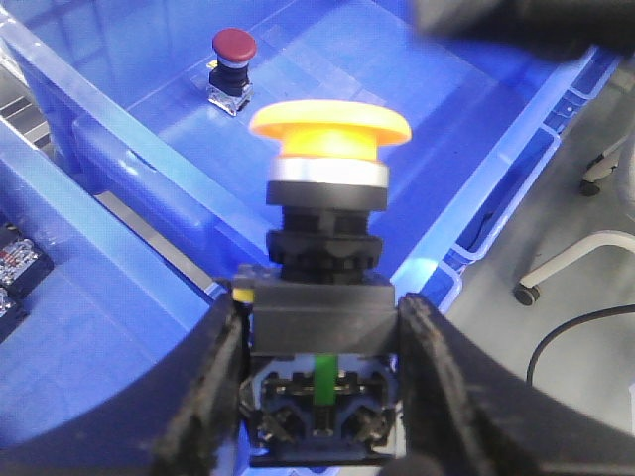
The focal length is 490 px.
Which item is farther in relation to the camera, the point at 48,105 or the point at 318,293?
the point at 48,105

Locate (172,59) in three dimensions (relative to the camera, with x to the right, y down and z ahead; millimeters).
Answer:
(-142, -151, 475)

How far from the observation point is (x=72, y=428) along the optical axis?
0.218 ft

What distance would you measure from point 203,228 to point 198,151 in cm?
21.4

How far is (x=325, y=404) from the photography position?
0.110m

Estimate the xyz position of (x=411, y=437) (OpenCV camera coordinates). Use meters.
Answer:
(0.020, 0.047, 0.104)

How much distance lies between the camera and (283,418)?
0.110m

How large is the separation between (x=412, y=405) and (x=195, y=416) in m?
0.048

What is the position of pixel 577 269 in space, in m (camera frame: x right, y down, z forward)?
(0.805, 0.166, 1.521)

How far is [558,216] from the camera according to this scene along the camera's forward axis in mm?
1637

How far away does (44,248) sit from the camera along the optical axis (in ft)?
1.175

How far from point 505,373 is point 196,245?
0.243 m

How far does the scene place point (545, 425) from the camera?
66 mm

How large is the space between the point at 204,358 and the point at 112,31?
0.381 m

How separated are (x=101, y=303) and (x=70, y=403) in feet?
0.233

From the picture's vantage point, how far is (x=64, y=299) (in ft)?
1.228

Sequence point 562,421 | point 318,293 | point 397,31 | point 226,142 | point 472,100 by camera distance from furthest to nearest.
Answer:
point 397,31
point 472,100
point 226,142
point 318,293
point 562,421

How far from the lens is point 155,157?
262 millimetres

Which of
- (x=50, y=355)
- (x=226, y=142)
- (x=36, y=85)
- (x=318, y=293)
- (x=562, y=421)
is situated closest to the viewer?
(x=562, y=421)

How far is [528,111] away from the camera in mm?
334

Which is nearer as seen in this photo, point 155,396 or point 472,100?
point 155,396

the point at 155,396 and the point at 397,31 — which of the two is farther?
the point at 397,31

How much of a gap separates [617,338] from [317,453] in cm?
163.5
